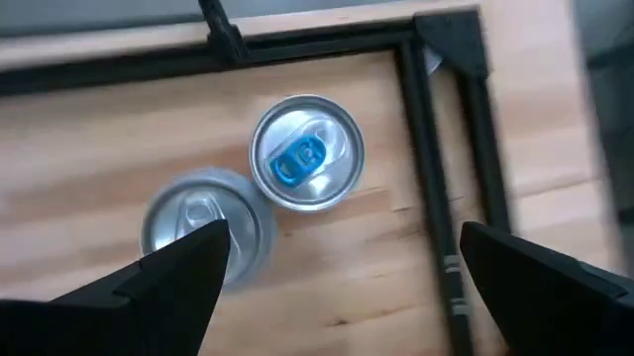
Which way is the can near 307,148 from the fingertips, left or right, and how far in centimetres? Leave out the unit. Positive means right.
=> -1.8
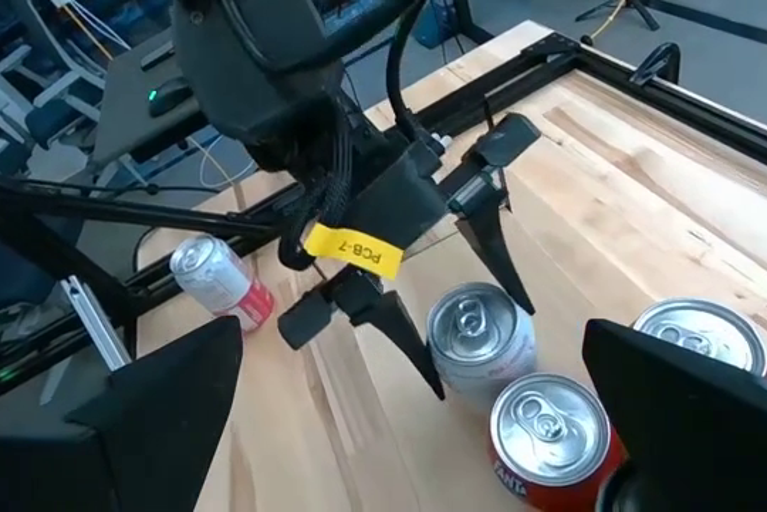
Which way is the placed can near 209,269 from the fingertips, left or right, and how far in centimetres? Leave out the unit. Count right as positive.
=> -19.1
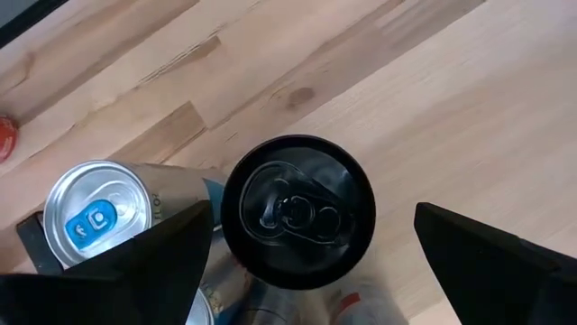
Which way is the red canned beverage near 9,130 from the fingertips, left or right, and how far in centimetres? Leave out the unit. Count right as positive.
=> -32.5
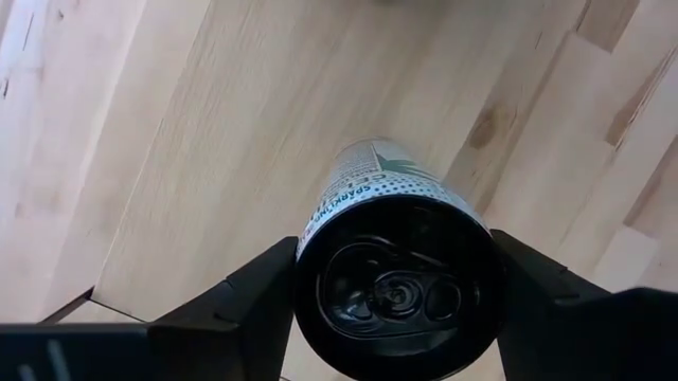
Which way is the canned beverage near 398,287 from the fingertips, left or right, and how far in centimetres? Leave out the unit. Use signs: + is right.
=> 0.6
